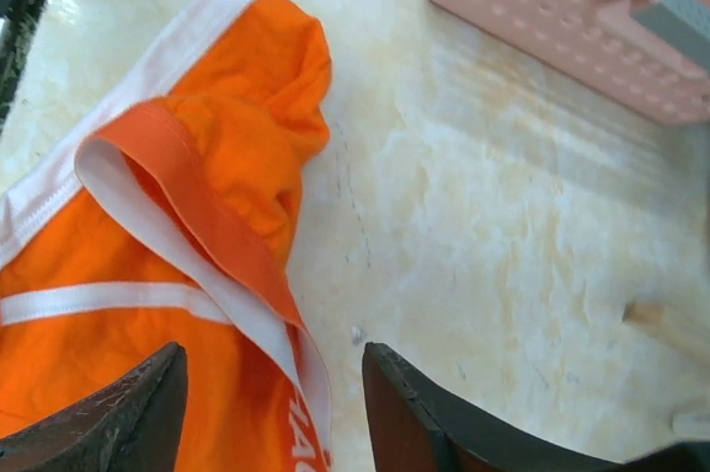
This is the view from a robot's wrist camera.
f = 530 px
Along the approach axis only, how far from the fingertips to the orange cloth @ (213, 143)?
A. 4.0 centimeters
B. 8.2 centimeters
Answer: B
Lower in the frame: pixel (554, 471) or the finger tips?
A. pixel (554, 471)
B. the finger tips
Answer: A
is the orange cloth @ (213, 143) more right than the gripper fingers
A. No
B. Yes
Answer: A
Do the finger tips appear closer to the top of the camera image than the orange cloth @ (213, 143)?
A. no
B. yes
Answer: A
